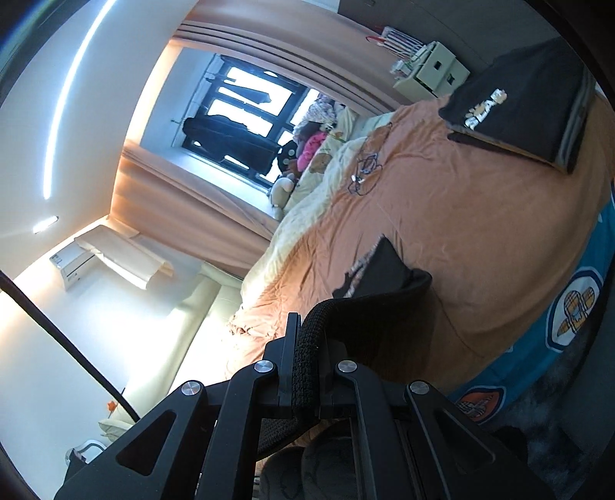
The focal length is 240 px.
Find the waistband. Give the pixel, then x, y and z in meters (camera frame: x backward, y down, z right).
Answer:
(308, 346), at (-0.092, 0.035, 0.003)

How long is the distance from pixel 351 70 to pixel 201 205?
1681 mm

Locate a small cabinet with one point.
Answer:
(431, 69)

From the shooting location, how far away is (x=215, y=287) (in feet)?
6.985

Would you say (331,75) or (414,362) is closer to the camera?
(414,362)

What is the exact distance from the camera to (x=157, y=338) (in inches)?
55.02

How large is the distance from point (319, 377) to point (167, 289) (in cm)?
208.9

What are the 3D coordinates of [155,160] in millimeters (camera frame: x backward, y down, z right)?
(-1815, -924, -1373)

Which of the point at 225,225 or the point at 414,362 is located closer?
the point at 414,362

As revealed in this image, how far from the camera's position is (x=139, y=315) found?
1441mm

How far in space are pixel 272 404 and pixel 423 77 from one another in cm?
177.7

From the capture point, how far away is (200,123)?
2225 mm

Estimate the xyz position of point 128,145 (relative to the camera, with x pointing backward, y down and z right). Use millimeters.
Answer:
(-1719, -1123, -1701)

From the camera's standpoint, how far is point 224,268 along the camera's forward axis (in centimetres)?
215.2

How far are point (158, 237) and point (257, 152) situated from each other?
130.0 cm

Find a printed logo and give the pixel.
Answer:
(499,97)

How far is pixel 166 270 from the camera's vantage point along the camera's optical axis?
6.457 ft

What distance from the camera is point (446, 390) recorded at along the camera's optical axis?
16.8cm

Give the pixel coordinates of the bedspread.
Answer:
[461, 215]

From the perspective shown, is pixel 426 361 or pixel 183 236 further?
pixel 183 236

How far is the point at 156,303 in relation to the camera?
1635 mm
